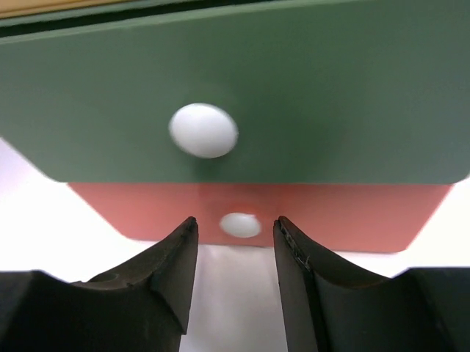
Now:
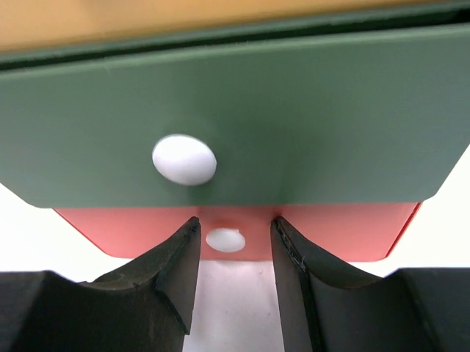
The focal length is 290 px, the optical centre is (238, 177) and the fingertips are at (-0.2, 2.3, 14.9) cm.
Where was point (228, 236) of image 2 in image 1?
[243, 219]
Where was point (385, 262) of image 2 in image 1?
[403, 256]
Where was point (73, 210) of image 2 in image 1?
[85, 185]
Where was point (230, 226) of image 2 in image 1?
[246, 208]
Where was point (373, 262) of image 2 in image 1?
[390, 255]
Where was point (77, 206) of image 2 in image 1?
[89, 181]
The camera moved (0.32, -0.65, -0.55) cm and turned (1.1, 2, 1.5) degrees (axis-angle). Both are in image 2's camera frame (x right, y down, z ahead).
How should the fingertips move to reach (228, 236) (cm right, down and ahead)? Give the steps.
Match in image 1: (243, 219)
Lens distortion: small
Corrected for the turn = (243, 219) rotated by (-1.1, -2, -1.5) degrees = (234, 225)
Shift in y = 225 - 236 = -11 px
Pixels from centre = 225 - 177 = 48 px
Depth = (focal length × move down - pixels from centre × move ahead) / shift = (290 × (-0.65) - 48 × (-0.55)) / (-11) = (-188.5 - (-26.4)) / (-11) = -162.1 / (-11) = 14.7 cm
Right of the camera = (x - centre x) × depth / focal length = (228 - 238) × 14.7 / 290 = -0.5 cm
Down from the camera = (y - centre y) × depth / focal length = (236 - 177) × 14.7 / 290 = 3.0 cm
Offset = (right, down, depth) - fingertips = (-0.5, 3.0, 14.7) - (-0.2, 2.3, 14.9) = (-0.3, 0.7, -0.2) cm
Between the fingers? yes
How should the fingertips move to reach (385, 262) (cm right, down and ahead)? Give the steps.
Match in image 1: (403, 256)
Lens distortion: small
Corrected for the turn = (403, 256) rotated by (-1.1, -2, -1.5) degrees = (393, 256)
Shift in x = 393 - 385 = 8 px, too small to triangulate
Depth ≈ 17.2 cm
Right of the camera = (x - centre x) × depth / focal length = (385 - 238) × 17.2 / 290 = 8.7 cm
Down from the camera = (y - centre y) × depth / focal length = (262 - 177) × 17.2 / 290 = 5.0 cm
Offset = (right, down, depth) - fingertips = (8.7, 5.0, 17.2) - (-0.2, 2.3, 14.9) = (8.9, 2.7, 2.3) cm
Between the fingers? no
